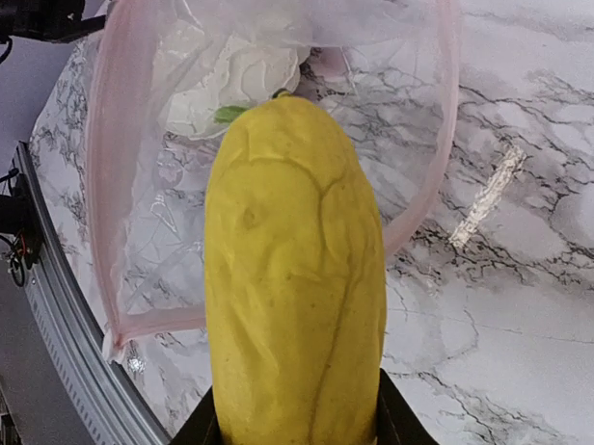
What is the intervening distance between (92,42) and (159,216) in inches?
15.10

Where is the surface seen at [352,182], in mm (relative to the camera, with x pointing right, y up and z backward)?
(13, 9, -78)

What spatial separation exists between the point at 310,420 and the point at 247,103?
6.48 inches

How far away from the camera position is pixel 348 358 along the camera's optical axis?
0.224ft

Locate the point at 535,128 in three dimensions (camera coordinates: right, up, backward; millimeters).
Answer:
(137, 53, -151)

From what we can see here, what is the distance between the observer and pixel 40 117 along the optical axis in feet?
1.527

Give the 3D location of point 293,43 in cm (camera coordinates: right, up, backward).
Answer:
(-0.2, 10.7, -17.9)

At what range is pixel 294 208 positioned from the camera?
0.227ft

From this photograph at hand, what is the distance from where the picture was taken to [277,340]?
63 millimetres

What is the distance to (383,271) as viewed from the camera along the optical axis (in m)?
0.081

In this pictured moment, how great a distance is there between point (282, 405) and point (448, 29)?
228mm

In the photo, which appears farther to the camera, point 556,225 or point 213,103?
point 213,103

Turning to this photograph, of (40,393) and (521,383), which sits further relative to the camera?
(40,393)

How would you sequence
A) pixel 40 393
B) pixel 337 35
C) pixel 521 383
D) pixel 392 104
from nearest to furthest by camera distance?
pixel 521 383, pixel 392 104, pixel 337 35, pixel 40 393

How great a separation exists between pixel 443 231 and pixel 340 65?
130 millimetres

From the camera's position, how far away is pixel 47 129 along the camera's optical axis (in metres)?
0.435

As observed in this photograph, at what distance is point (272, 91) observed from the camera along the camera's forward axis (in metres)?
0.181

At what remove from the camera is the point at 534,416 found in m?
0.131

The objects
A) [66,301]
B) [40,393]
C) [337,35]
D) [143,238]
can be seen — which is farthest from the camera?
[40,393]

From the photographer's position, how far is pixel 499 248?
15.6cm

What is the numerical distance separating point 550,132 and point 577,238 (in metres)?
0.061

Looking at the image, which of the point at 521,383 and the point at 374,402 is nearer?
the point at 374,402

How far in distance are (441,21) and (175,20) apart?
6.95 inches
